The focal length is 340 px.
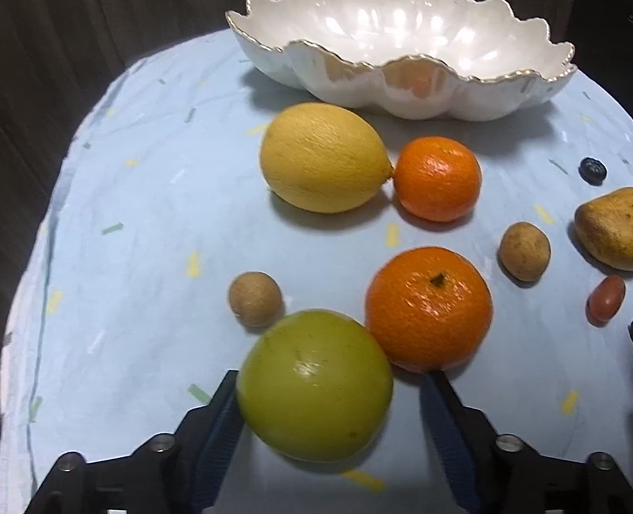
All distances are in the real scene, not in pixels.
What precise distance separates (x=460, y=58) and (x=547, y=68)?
0.099 meters

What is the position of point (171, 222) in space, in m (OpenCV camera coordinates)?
(-0.081, -0.021, 0.178)

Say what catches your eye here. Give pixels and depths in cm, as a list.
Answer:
- small brown fruit [255,299]: 13.0 cm
- green fruit [315,385]: 8.3 cm
- large orange [429,307]: 10.3 cm

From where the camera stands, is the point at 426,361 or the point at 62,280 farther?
the point at 62,280

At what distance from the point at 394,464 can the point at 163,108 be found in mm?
301

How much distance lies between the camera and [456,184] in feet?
0.479

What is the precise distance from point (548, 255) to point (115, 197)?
25.1cm

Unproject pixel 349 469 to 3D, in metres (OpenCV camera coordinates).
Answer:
(0.011, 0.075, 0.104)

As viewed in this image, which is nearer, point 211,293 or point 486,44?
point 211,293

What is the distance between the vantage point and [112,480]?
0.058 metres

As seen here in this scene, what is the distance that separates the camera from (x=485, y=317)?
10.6 centimetres

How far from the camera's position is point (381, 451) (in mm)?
107

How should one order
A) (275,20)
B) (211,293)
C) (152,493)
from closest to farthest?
(152,493) → (211,293) → (275,20)

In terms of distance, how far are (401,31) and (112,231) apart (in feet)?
1.123

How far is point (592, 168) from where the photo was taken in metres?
0.176

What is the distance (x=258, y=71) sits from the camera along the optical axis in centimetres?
27.9

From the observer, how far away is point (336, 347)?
0.089 m

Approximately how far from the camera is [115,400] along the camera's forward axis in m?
0.123
